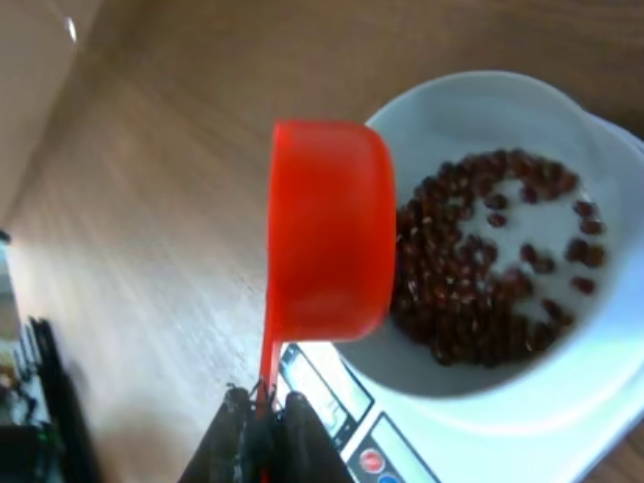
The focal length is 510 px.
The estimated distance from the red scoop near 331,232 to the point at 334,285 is 1.1 cm.
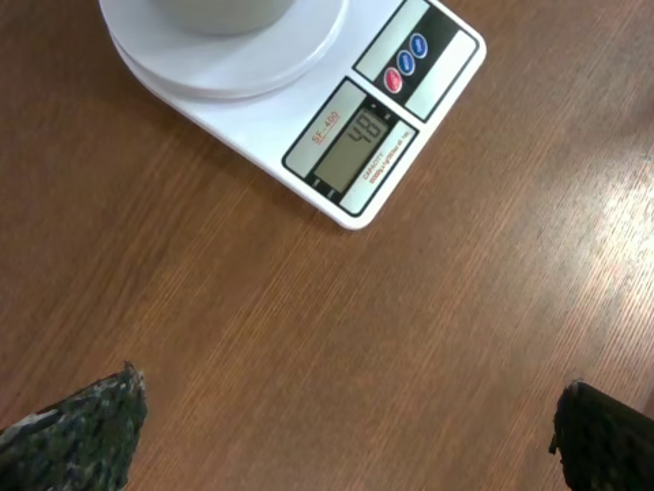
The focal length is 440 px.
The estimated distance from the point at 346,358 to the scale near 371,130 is 13.6 cm.
